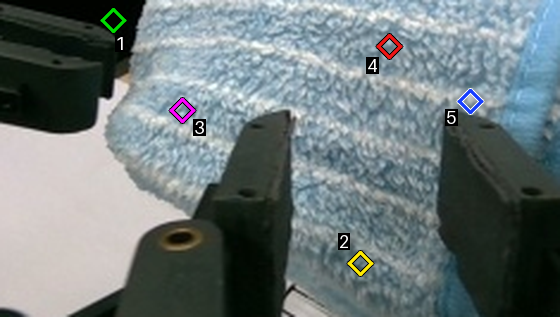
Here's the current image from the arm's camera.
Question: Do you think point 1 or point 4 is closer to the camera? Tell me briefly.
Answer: Comparing how far point 1 and point 4 are from the camera, the nearer is point 4.

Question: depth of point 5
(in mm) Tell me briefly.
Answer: Point 5 lies at roughly 131 millimeters from the camera.

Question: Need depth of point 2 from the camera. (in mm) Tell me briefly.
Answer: The depth of point 2 is 147 millimeters.

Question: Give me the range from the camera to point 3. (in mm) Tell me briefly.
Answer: The range from the camera to point 3 is 181 millimeters.

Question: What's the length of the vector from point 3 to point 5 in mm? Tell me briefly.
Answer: The real-world distance between point 3 and point 5 is approximately 97 millimeters.

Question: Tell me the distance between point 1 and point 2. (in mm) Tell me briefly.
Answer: The 3D distance between point 1 and point 2 comes to 1673 millimeters.

